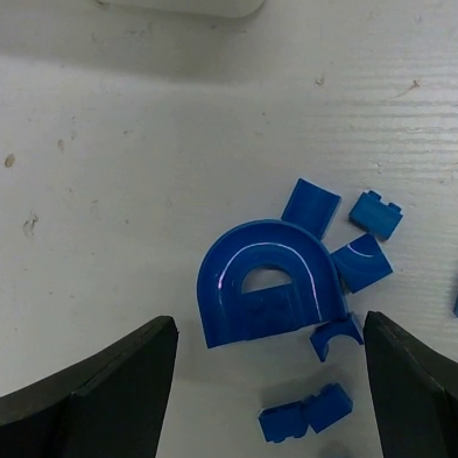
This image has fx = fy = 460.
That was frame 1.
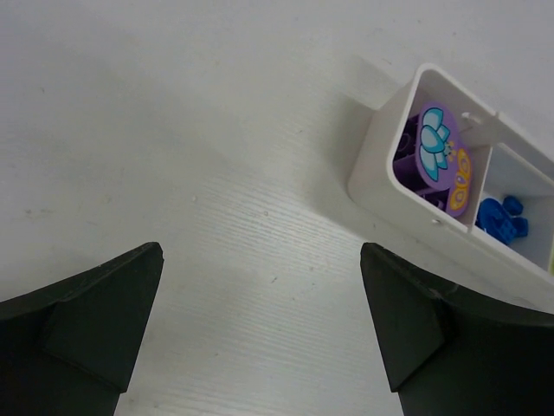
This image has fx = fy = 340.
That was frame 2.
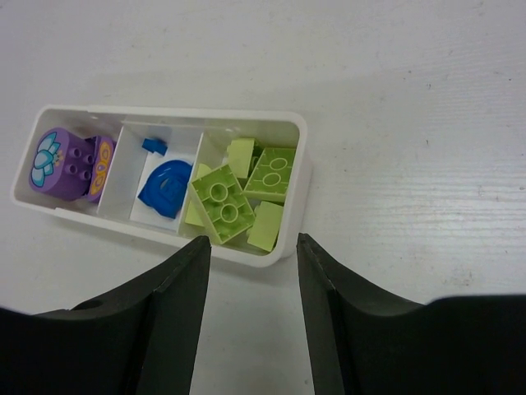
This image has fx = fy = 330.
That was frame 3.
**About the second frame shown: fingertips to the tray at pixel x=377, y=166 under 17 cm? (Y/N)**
Y

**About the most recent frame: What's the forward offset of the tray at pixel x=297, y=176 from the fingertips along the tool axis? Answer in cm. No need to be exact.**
about 5 cm

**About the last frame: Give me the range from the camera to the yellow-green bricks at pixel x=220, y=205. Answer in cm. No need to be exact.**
about 22 cm

